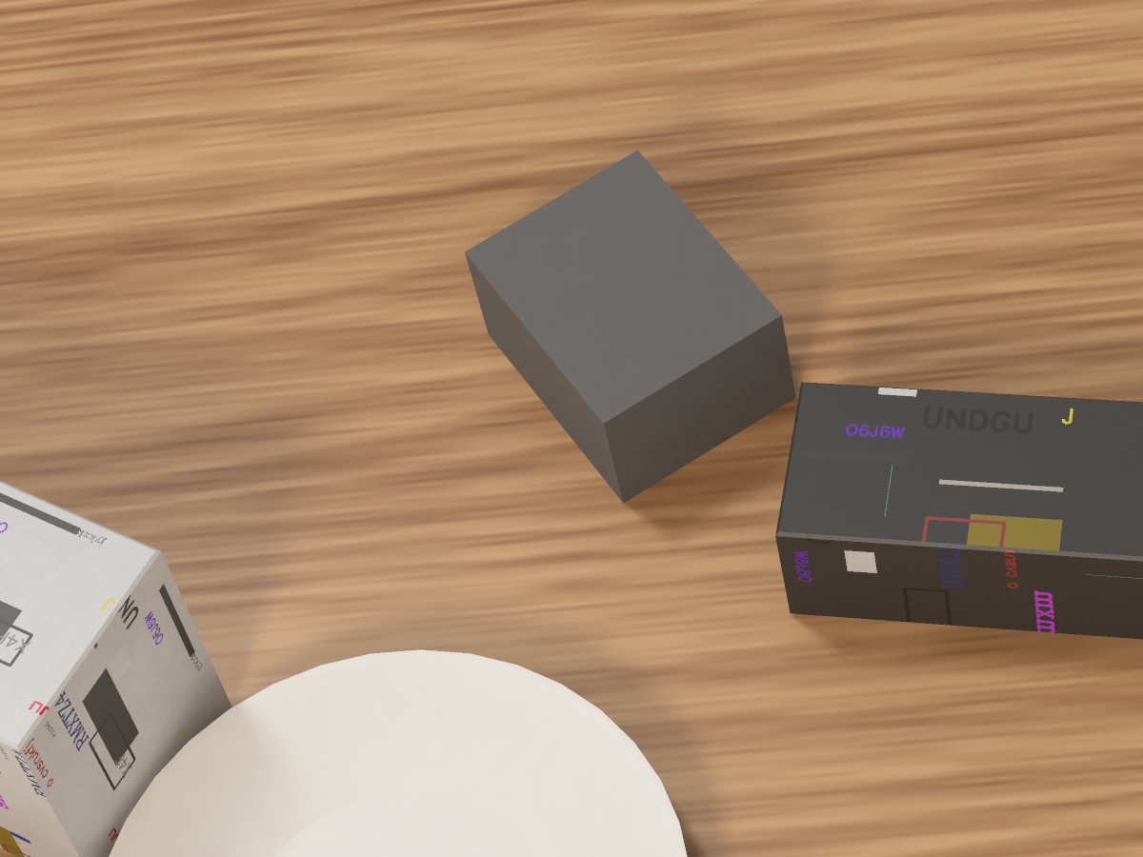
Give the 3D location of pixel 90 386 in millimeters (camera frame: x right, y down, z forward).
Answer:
(-128, -11, 937)

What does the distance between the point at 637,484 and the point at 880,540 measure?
0.269ft

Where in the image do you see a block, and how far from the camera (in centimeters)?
(632, 325), 87.7 centimeters

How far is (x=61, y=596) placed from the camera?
80.9 cm

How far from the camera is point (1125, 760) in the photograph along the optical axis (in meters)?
0.83

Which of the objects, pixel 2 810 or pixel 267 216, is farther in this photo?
pixel 267 216

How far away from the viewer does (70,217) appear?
971 mm

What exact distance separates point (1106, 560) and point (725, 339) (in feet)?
0.37

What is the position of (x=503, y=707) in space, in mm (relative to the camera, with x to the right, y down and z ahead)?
(-16, 67, 845)

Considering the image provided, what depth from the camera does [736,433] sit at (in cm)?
89.8

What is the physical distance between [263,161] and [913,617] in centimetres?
23.7

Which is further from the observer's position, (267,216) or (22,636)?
(267,216)

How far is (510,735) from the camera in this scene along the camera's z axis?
843 mm

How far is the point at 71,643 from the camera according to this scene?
802mm

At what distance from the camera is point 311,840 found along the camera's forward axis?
845mm

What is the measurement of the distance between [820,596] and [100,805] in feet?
0.59

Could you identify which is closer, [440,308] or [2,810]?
[2,810]

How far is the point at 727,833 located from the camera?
0.83 m
